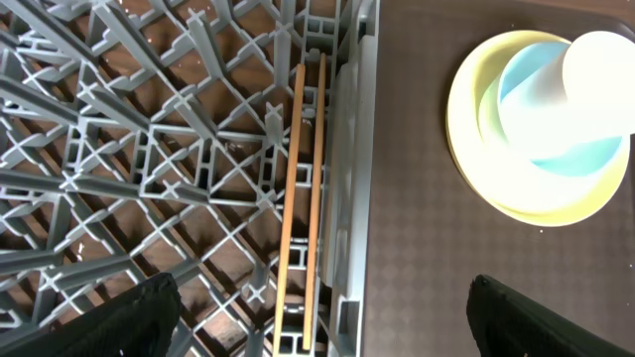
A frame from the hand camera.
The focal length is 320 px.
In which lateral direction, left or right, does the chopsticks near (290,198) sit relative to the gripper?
left
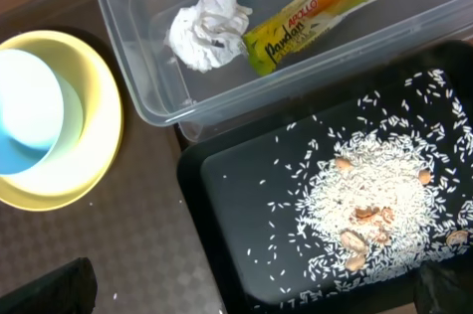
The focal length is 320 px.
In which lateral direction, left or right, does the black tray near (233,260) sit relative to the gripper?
left
